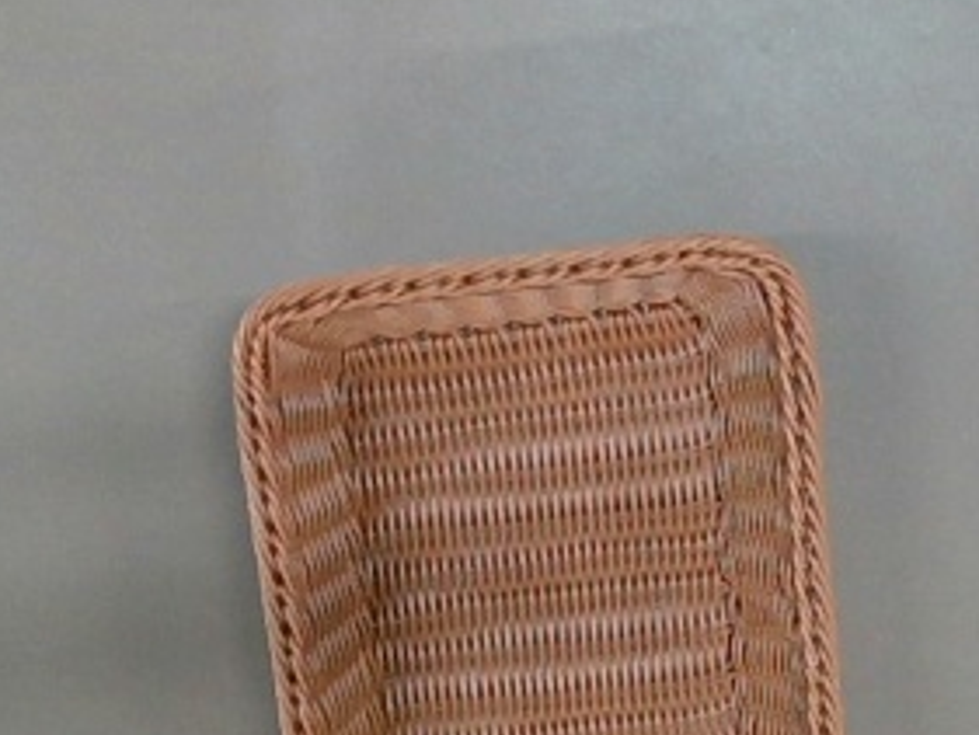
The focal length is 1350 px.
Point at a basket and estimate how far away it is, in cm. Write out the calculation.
Position in the image: (534, 499)
Edges: (275, 663), (829, 602)
Span in pixels = sqrt((829 - 275)^2 + (663 - 602)^2) = 557 px
True span: about 24.1 cm
Distance from the camera = focal length * true span / span in pixels = 1350 * 24.1 / 557 = 58.4 cm
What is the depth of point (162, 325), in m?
0.628
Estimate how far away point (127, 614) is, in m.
0.647
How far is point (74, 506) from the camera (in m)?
0.640
